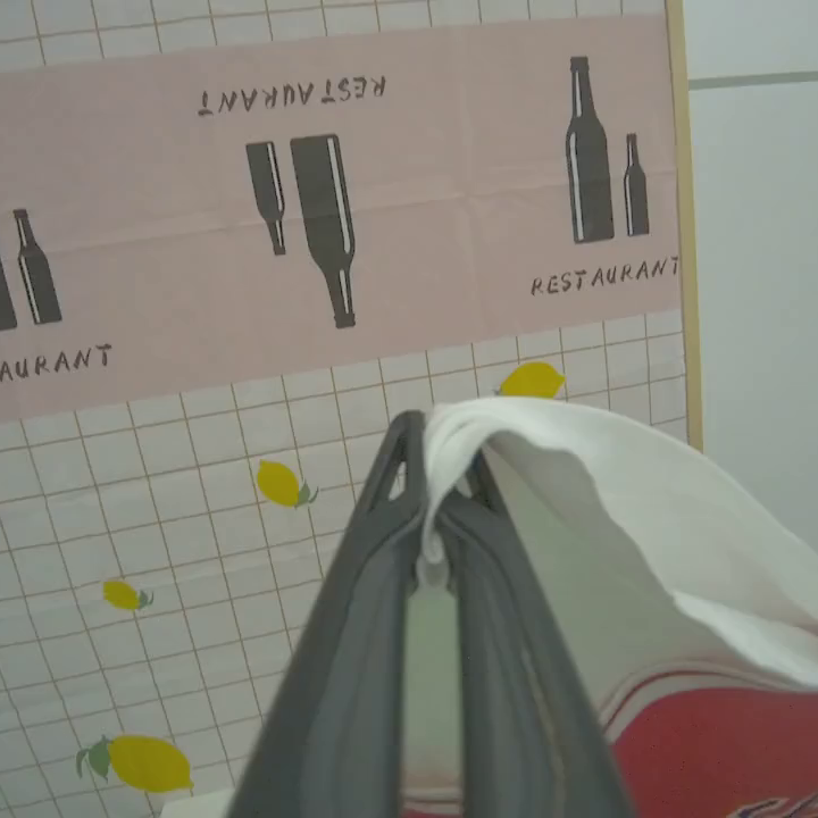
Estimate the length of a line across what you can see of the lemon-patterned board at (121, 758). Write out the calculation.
Real size: about 12.2 cm
Opposite edges: (81, 750), (190, 772)
Apparent size = sqrt((190 - 81)^2 + (772 - 750)^2) = 111 px
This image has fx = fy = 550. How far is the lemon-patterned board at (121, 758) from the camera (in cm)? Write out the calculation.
Depth = focal length * real size / apparent size = 550 * 12.2 / 111 = 60.5 cm
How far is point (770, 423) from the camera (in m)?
0.859
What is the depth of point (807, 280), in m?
0.822
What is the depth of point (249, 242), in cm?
52.4
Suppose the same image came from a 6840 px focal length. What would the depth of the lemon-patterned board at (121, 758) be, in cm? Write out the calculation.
Depth = focal length * real size / apparent size = 6840 * 12.2 / 111 = 751.8 cm
